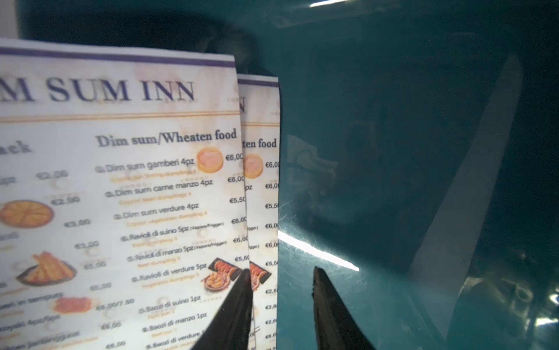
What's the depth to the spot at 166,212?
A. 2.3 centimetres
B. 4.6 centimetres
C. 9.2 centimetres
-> C
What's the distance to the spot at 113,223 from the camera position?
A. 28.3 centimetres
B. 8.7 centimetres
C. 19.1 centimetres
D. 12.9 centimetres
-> B
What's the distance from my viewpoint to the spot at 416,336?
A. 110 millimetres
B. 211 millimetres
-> A
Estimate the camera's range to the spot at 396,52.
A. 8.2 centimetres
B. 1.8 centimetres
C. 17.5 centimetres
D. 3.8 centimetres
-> A
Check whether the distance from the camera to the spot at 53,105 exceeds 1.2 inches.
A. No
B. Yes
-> B
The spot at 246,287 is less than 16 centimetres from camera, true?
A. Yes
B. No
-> A
